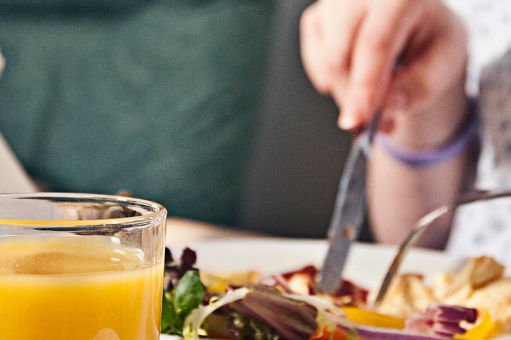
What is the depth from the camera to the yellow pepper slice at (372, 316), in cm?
72.9
